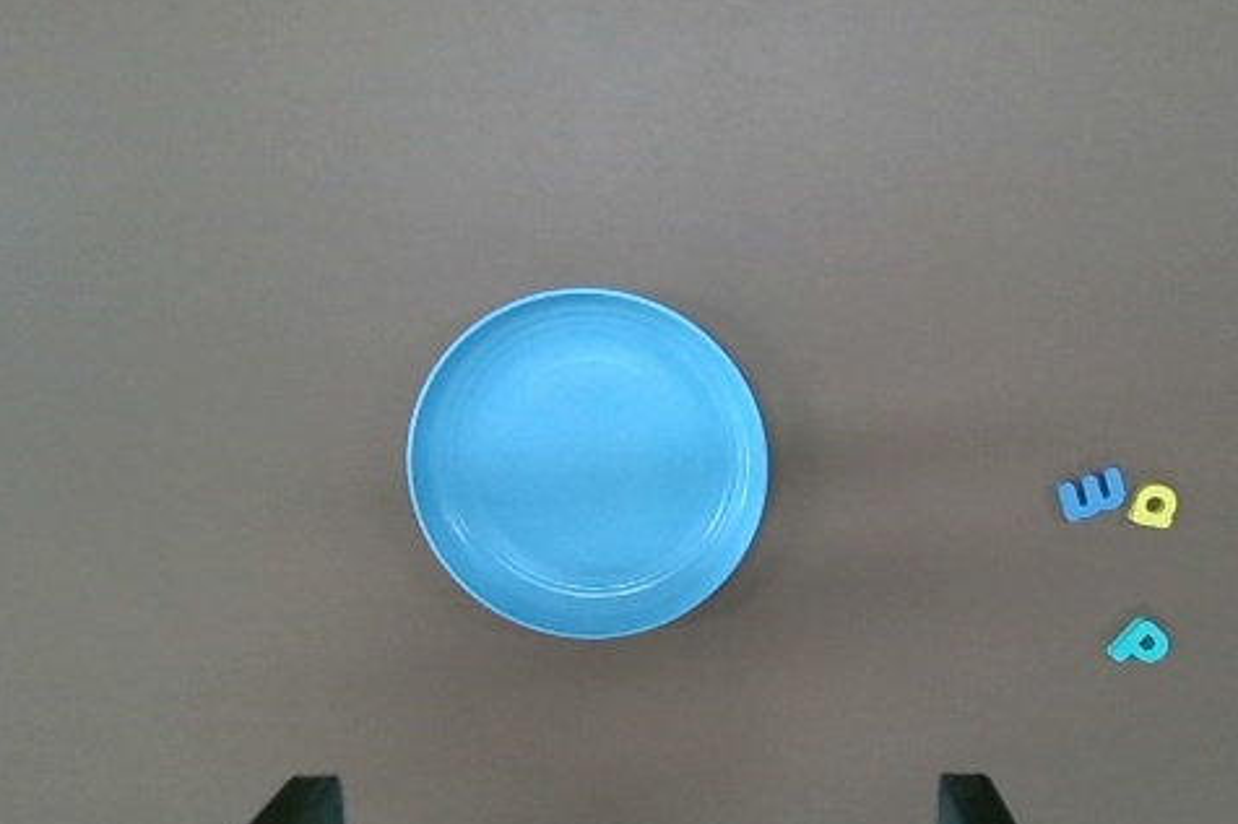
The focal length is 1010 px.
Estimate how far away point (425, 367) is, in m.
0.57
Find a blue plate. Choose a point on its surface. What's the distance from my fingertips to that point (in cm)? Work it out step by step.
Where the fingertips would meet: at (644, 797), depth: about 16.4 cm
Blue plate: at (586, 430), depth: about 57.1 cm
Ahead = object depth - fingertip depth = 57.1 - 16.4 = 40.7 cm
Right of the fingertips: about -5.8 cm
Down from the fingertips: about -5.5 cm
Total distance = sqrt(ahead^2 + right^2 + down^2) = sqrt(40.7^2 + (-5.8)^2 + (-5.5)^2) = 41.5 cm
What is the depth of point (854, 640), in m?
0.60
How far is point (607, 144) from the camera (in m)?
0.55
